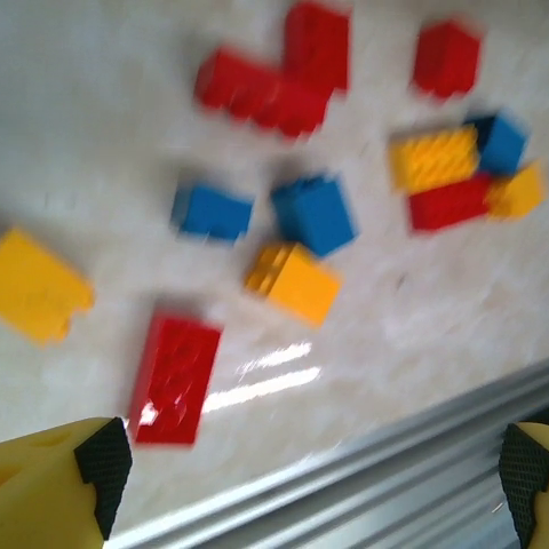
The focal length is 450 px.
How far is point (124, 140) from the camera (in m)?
0.22
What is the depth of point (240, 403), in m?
0.27
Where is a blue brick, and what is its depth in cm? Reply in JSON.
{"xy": [500, 140], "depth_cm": 31.9}
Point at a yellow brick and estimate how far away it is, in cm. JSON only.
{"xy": [20, 283], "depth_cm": 17.6}
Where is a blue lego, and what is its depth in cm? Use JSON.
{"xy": [312, 214], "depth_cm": 24.3}
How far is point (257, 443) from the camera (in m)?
0.28
